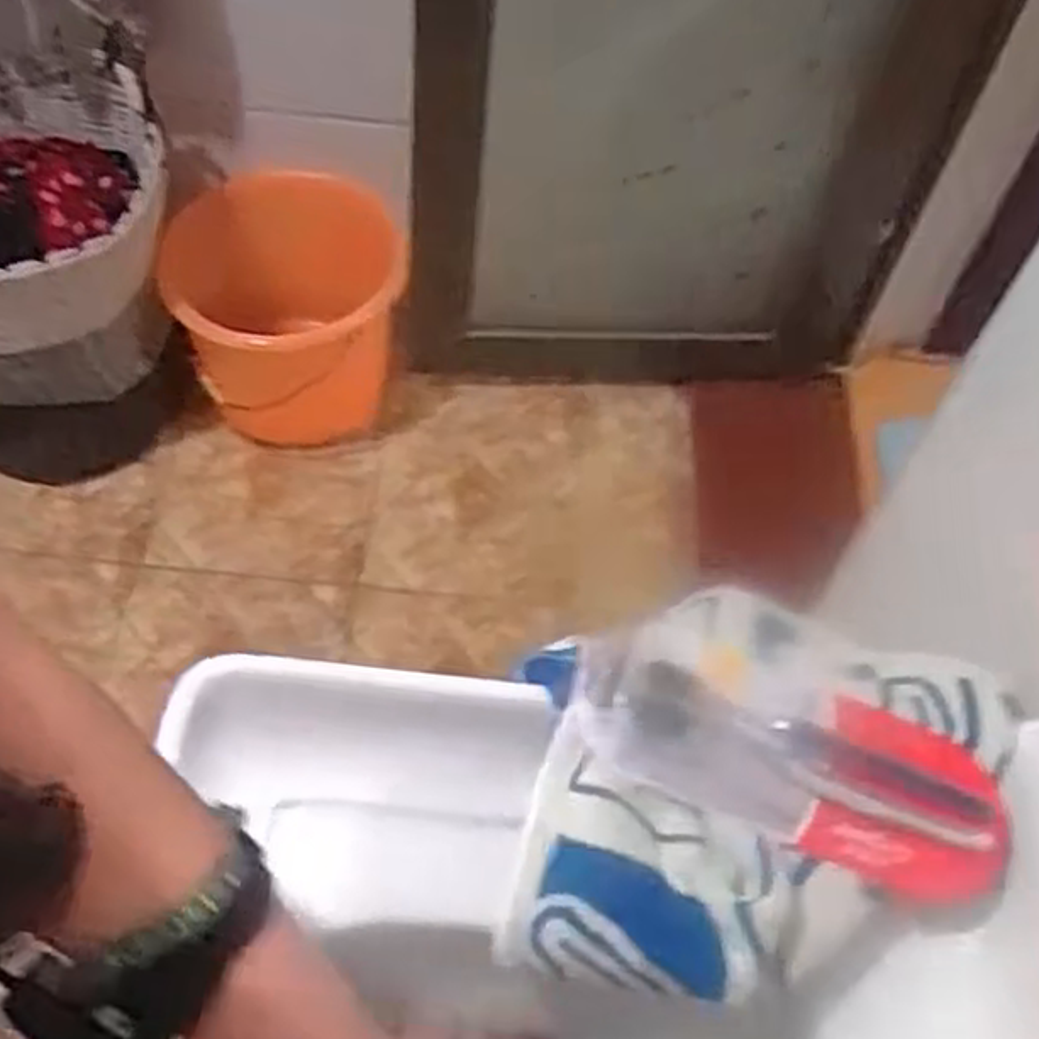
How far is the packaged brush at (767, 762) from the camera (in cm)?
58.0
